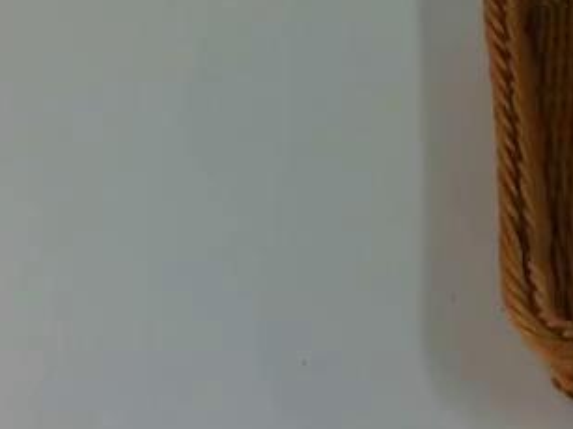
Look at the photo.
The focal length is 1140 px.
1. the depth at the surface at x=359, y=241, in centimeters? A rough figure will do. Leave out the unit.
51
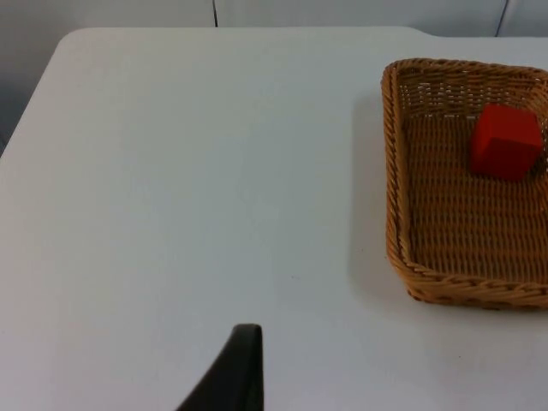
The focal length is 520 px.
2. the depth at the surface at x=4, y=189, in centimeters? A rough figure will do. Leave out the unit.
53
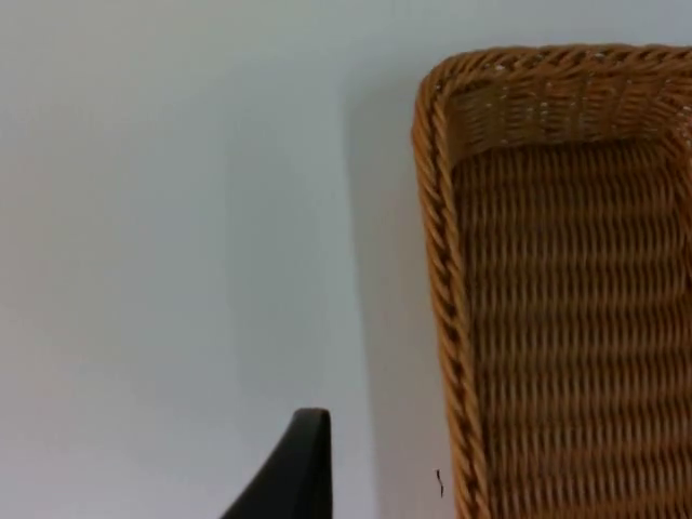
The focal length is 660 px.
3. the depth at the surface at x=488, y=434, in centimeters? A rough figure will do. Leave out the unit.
33
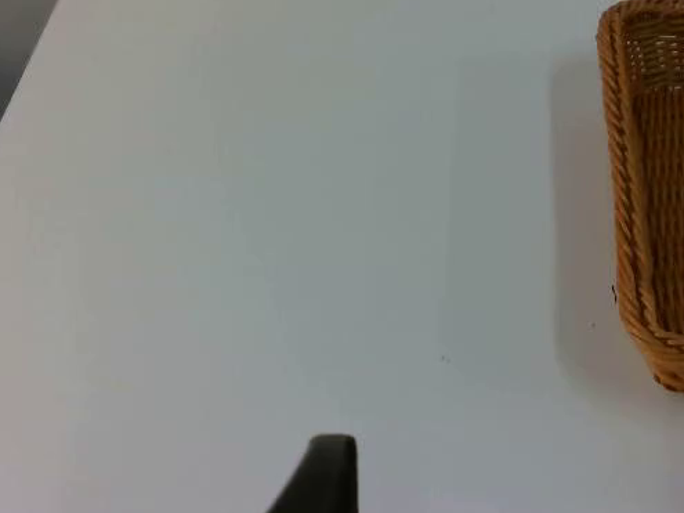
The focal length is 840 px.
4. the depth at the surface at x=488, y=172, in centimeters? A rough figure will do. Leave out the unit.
56
